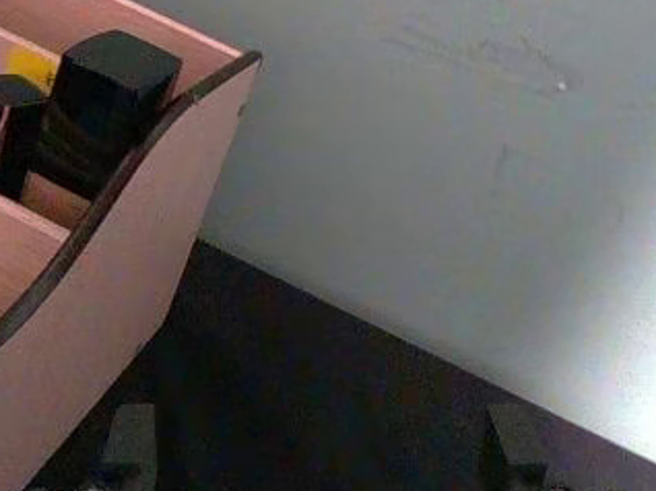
### Estimate how far the spot at pixel (306, 324) lies from the spot at pixel (640, 58) in the physical scene.
20.3 centimeters

### the depth at the spot at pixel (153, 304)?
33.4 centimeters

### Which sits further from the lens, the spot at pixel (423, 442) or the spot at pixel (170, 248)?
the spot at pixel (423, 442)

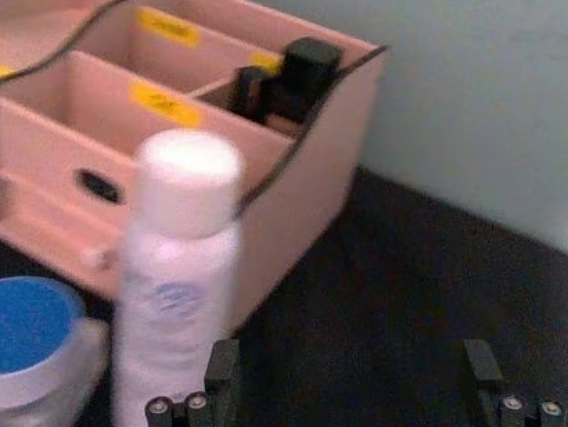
### Estimate how far the spot at pixel (509, 304) lies from the spot at pixel (506, 33) in the physical scene.
20.9 centimeters

### the depth at the spot at pixel (105, 399)?
27.1 centimeters

### Which sits further from the lens, the spot at pixel (175, 293) or the spot at pixel (506, 33)?
the spot at pixel (506, 33)

